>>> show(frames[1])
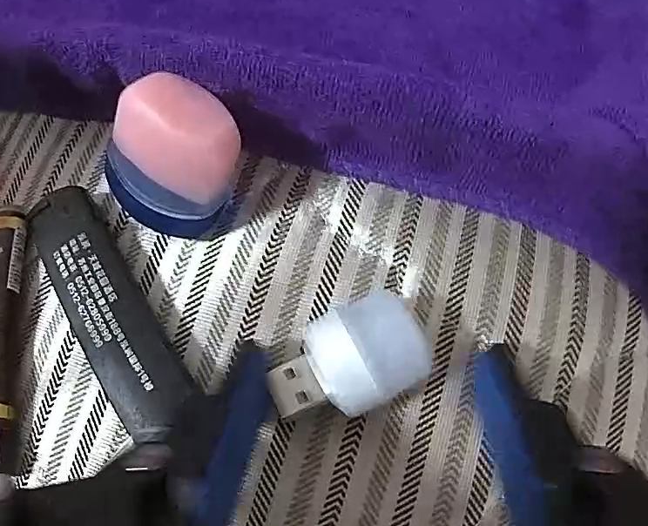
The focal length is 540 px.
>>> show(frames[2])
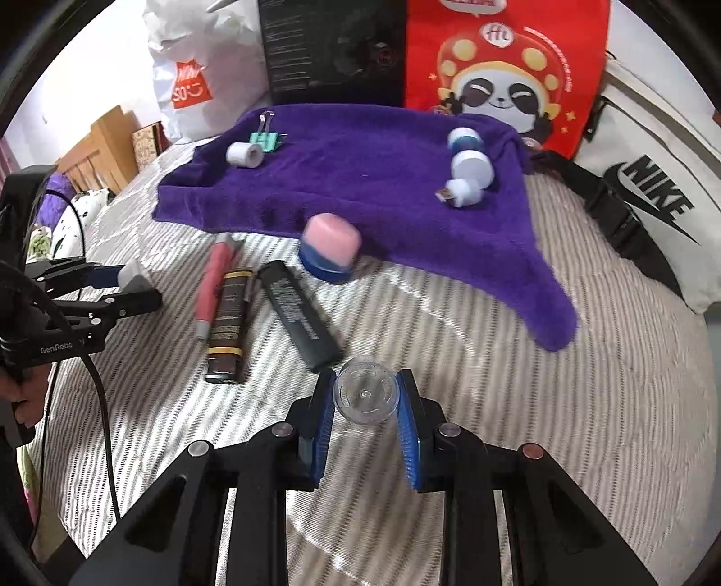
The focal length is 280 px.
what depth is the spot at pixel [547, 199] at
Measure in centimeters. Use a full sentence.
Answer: From the viewpoint of this photo, the spot at pixel [547, 199] is 22.9 cm away.
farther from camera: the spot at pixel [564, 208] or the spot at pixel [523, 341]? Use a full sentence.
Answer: Of the spot at pixel [564, 208] and the spot at pixel [523, 341], the one with the larger depth is the spot at pixel [564, 208].
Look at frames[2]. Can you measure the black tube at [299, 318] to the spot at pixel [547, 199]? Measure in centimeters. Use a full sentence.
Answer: distance from the black tube at [299, 318] to the spot at pixel [547, 199] is roughly 26.7 cm
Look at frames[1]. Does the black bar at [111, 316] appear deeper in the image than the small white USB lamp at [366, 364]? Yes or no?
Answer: yes
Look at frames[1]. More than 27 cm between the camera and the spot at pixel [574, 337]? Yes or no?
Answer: no
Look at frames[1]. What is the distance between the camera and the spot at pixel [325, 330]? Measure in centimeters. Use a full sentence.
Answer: The image puts the spot at pixel [325, 330] at a depth of 10.8 cm.
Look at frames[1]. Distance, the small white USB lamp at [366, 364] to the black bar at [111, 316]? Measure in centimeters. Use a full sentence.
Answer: Going straight from the small white USB lamp at [366, 364] to the black bar at [111, 316] covers 6.5 cm.
